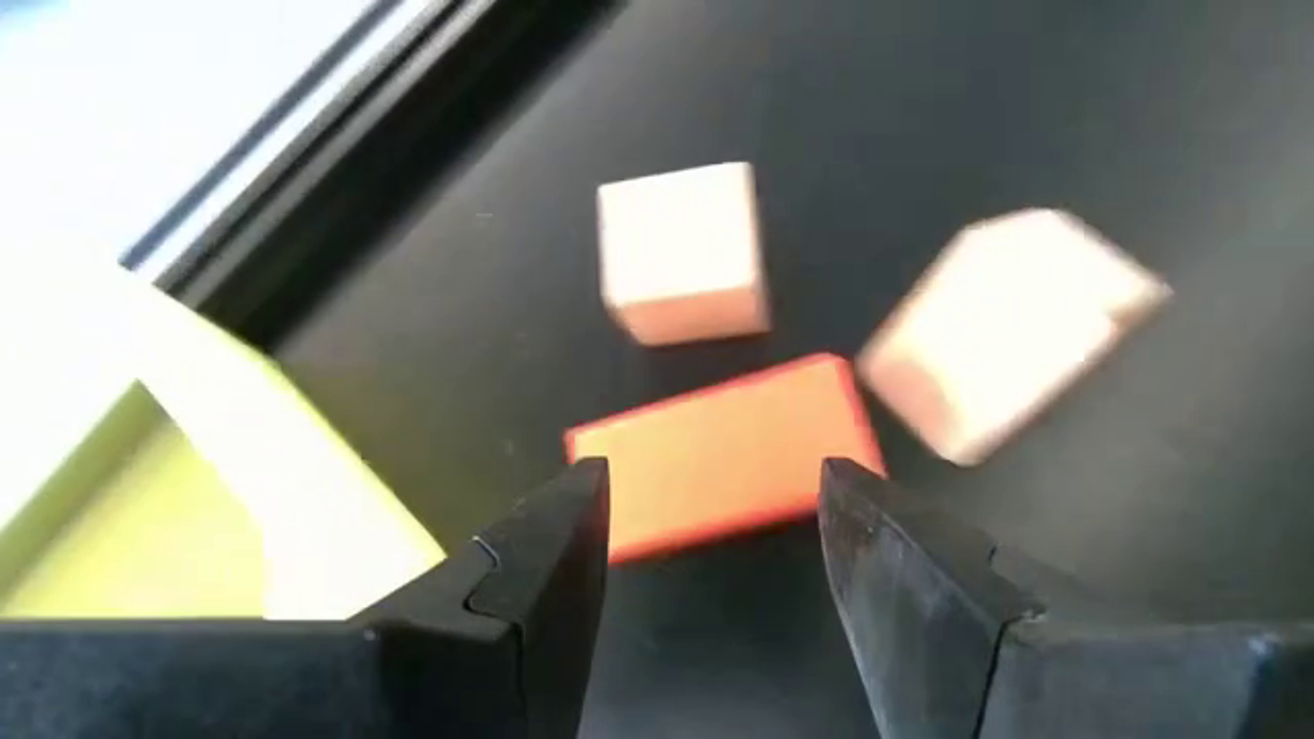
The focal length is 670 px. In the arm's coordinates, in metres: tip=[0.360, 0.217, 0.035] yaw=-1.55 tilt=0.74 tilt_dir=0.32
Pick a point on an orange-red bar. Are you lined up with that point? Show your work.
Orange-red bar: pixel (721, 462)
Where the gripper would land, going straight down: (741, 508)
Gap right in the image ≈ -0.003 m
Gap up in the image ≈ 0.009 m
Image right, in the arm's axes = (cos(yaw), sin(yaw)) = (cos(-1.55), sin(-1.55)) = (0.021, -1.000)
Image up, in the arm's axes = (-sin(yaw), cos(yaw)) = (1.000, 0.021)
Move = gap right · image right + gap up · image up = -0.003 · (0.021, -1.000) + 0.009 · (1.000, 0.021) = (0.009, 0.003) m
Target = tip + move = (0.360, 0.217) + (0.009, 0.003) = (0.369, 0.220) m
Length of the move = √(0.009² + 0.003²) = 0.009 m
Lined up (within 0.02 m)? 0.009 < 0.02, so yes
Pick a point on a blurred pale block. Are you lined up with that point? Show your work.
Blurred pale block: pixel (1007, 329)
Where the gripper would land, going straight down: (741, 508)
Gap right in the image ≈ 0.053 m
Gap up in the image ≈ 0.032 m
Image right, in the arm's axes = (cos(yaw), sin(yaw)) = (cos(-1.55), sin(-1.55)) = (0.021, -1.000)
Image up, in the arm's axes = (-sin(yaw), cos(yaw)) = (1.000, 0.021)
Move = gap right · image right + gap up · image up = 0.053 · (0.021, -1.000) + 0.032 · (1.000, 0.021) = (0.033, -0.052) m
Target = tip + move = (0.360, 0.217) + (0.033, -0.052) = (0.393, 0.165) m
Length of the move = √(0.033² + (-0.052)²) = 0.062 m
Lined up (within 0.02 m)? 0.062 ≥ 0.02, so no
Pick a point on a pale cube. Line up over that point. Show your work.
Pale cube: pixel (682, 251)
Where the gripper would land, going straight down: (741, 508)
Gap right in the image ≈ -0.007 m
Gap up in the image ≈ 0.049 m
Image right, in the arm's axes = (cos(yaw), sin(yaw)) = (cos(-1.55), sin(-1.55)) = (0.021, -1.000)
Image up, in the arm's axes = (-sin(yaw), cos(yaw)) = (1.000, 0.021)
Move = gap right · image right + gap up · image up = -0.007 · (0.021, -1.000) + 0.049 · (1.000, 0.021) = (0.049, 0.008) m
Target = tip + move = (0.360, 0.217) + (0.049, 0.008) = (0.409, 0.225) m
Length of the move = √(0.049² + 0.008²) = 0.050 m
Lined up to begin with (within 0.02 m)? 0.050 ≥ 0.02, so no
